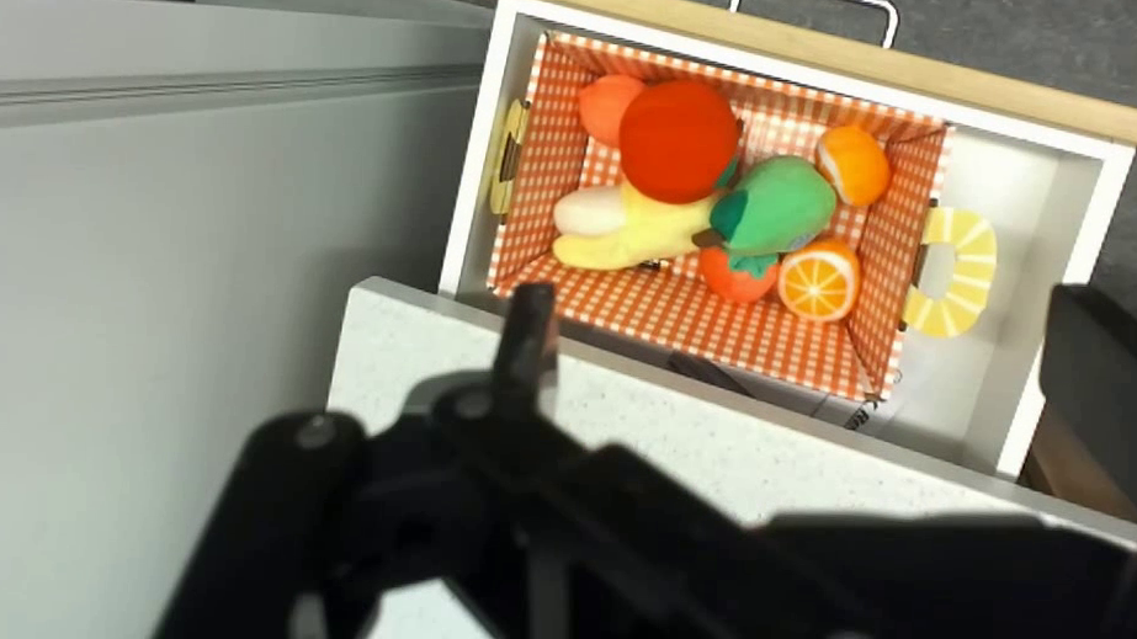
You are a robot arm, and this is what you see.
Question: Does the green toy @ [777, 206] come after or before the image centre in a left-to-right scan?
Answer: after

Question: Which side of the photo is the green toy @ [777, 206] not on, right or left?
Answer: left

